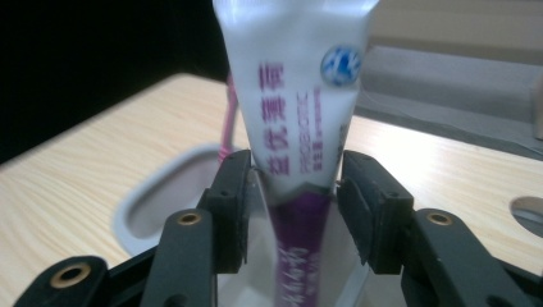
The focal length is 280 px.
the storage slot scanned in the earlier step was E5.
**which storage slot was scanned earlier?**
slot E5

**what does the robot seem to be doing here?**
gripping a tube of toothpaste

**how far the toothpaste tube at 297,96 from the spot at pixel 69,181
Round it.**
35 centimetres

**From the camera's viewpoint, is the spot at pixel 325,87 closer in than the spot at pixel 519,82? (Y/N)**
Y

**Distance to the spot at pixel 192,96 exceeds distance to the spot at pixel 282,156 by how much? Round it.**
37 centimetres

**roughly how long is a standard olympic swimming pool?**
an olympic swimming pool is 50 metres long.

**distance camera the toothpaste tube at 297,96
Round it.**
8 centimetres

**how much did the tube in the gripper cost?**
i can't tell the price from this photo.

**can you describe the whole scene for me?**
a black two-fingered gripper is around a white and purple tube with chinese writing and the word probiotic on it. behind it there's a whitish object and a thin pink thing on a light wood-look surface. the top left of the view is very dark, and there's a grey area at the top right.

